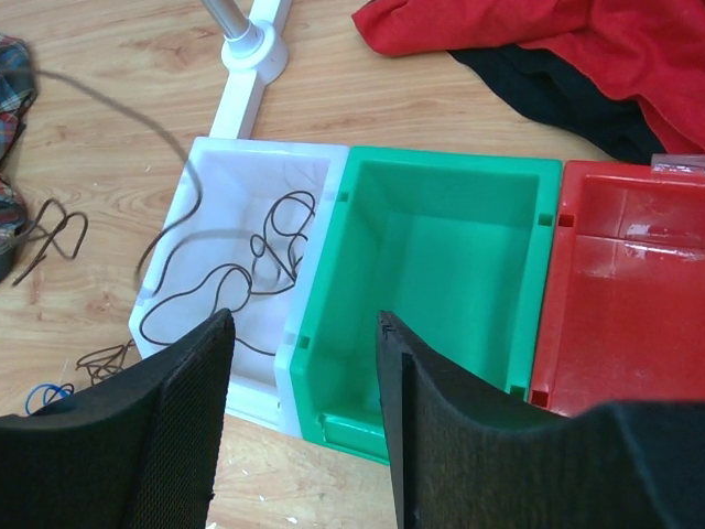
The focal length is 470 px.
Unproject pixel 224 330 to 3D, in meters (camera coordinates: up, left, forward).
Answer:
(-0.018, 0.035, 0.127)

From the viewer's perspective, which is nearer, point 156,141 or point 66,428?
point 66,428

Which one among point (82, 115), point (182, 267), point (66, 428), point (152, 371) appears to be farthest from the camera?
point (82, 115)

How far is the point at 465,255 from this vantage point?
332 millimetres

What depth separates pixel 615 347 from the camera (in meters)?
0.289

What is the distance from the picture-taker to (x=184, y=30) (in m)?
0.496

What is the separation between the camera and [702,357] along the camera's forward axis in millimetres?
276

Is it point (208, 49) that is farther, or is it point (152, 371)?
point (208, 49)

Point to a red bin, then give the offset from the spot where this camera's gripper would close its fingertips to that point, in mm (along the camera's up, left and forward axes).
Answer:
(654, 182), offset (59, -161, 89)

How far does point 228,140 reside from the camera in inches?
12.75

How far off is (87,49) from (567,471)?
0.655 m

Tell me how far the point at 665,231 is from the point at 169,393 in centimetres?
29.4

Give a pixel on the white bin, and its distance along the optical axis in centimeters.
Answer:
[263, 147], 31.3 centimeters

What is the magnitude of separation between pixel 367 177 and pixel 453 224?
0.081m

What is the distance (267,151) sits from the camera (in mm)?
311

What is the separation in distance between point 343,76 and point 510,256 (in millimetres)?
217

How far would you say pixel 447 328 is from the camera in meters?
0.320

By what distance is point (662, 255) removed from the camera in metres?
0.297

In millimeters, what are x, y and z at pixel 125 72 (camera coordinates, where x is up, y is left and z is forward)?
(211, 250, 503)

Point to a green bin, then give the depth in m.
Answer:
[435,165], 0.273 m
